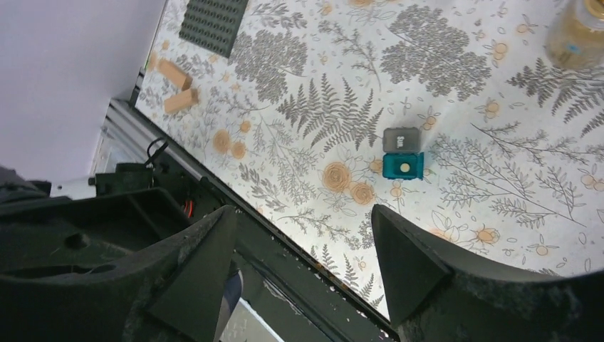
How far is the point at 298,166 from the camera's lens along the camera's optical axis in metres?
0.438

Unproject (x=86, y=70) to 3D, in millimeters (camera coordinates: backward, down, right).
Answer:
(-620, -211, -445)

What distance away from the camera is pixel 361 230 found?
15.44 inches

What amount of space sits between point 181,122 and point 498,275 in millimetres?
576

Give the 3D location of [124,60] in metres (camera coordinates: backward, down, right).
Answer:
(-0.662, -0.248, -0.392)

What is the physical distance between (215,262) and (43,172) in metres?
0.767

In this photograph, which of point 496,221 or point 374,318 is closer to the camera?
point 496,221

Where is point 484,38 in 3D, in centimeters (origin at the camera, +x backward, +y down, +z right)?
(-32.0, -14.3, 18.8)

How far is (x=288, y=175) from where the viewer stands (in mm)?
447

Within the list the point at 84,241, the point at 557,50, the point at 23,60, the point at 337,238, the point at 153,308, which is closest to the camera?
the point at 153,308

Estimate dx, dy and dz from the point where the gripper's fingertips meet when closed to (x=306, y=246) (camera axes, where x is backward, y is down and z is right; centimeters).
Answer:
(-28.4, 8.2, 0.3)

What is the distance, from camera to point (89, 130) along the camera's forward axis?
2.254ft

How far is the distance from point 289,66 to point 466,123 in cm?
24.7

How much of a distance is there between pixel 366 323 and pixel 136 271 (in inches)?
14.90

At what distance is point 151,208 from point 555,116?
1.176 feet

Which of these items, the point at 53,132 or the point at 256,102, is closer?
the point at 256,102

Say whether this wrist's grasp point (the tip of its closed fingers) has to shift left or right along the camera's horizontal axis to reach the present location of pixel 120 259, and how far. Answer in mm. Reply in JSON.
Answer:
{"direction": "left", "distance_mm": 51}

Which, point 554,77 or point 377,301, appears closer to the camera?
point 554,77

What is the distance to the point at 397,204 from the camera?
0.369 meters

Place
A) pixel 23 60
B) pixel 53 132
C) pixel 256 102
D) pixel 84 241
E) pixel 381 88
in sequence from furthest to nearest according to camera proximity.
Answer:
pixel 53 132 > pixel 23 60 > pixel 256 102 > pixel 381 88 > pixel 84 241

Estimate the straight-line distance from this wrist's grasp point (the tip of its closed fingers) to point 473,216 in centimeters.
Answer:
25.6

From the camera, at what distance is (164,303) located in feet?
0.250

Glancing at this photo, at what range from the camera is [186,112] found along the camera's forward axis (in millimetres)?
556

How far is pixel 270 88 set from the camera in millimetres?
460

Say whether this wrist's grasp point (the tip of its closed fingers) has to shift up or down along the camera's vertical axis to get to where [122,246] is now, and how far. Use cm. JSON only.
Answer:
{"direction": "down", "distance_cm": 1.8}

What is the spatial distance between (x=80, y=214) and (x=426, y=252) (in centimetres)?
17.1

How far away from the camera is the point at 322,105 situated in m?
0.417
